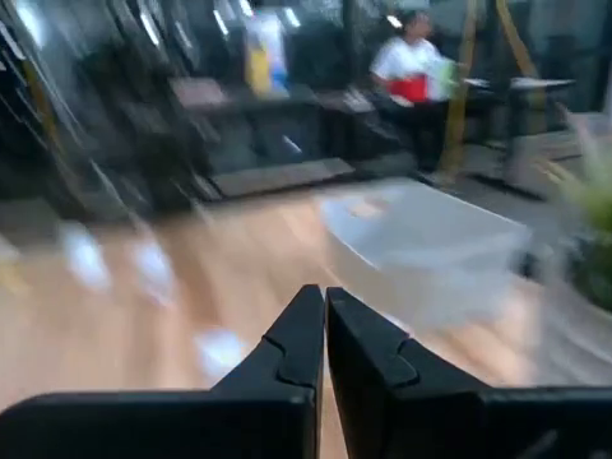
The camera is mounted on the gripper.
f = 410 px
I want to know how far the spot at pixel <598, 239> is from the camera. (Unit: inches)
I'd say 7.9 in.

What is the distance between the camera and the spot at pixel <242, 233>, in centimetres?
63.9 cm.

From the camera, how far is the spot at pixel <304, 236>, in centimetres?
The spot at pixel <304, 236> sits about 61.3 cm away.

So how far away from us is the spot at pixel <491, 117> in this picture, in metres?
The spot at pixel <491, 117> sits about 3.736 m away.

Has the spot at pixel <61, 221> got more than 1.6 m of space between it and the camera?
No.

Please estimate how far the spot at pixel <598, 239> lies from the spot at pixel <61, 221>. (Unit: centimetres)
roughly 76.4 cm

